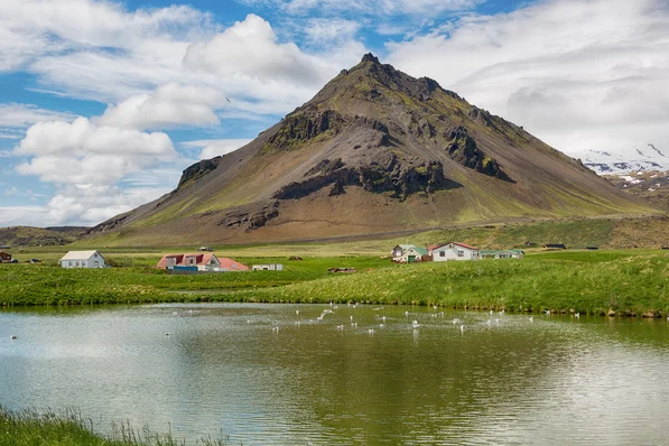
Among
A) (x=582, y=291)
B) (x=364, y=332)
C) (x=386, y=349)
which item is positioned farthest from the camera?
(x=582, y=291)

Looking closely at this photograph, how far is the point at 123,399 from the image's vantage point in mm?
30070

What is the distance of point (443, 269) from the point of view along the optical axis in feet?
253

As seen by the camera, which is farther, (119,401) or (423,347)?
(423,347)

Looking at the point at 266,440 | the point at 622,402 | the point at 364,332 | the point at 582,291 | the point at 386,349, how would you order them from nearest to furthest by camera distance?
the point at 266,440
the point at 622,402
the point at 386,349
the point at 364,332
the point at 582,291

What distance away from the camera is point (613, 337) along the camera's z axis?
1772 inches

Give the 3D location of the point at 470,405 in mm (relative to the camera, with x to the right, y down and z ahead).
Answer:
(5867, 7882, 28040)

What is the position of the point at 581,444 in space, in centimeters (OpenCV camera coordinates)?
(865, 777, 2274)

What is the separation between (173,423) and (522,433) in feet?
44.8

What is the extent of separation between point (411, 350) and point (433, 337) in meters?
5.25

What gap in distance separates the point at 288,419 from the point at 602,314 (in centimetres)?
4041

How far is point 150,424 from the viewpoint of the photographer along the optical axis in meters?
26.0

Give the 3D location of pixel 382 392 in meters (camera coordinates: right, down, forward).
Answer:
(2.25, 7.93, 30.25)

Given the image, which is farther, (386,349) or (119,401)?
(386,349)

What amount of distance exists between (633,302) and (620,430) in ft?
117

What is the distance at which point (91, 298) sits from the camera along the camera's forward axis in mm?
79400

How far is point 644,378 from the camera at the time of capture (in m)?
32.8

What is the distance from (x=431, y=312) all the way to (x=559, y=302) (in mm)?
11998

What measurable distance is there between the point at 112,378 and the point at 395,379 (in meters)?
15.1

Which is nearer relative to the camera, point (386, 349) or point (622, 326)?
point (386, 349)

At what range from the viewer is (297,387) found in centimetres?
3194

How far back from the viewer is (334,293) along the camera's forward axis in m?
79.3

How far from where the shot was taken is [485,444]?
22791 mm
